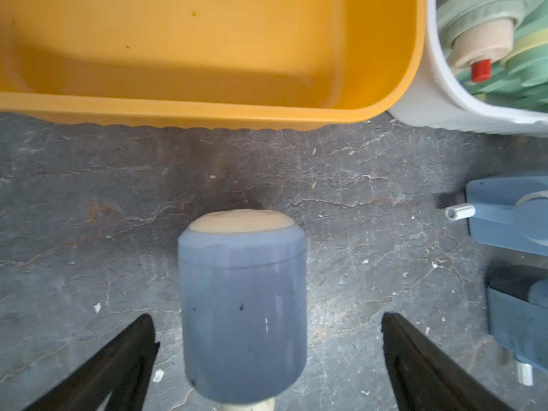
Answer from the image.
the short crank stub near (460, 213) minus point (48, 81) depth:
6.5 centimeters
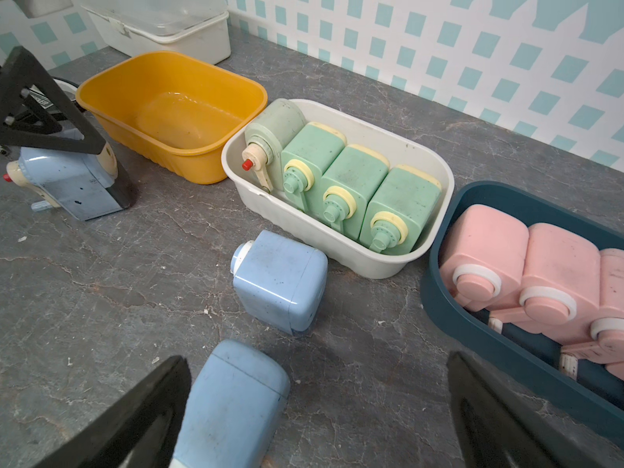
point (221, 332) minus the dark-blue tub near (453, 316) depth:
3.9 centimeters
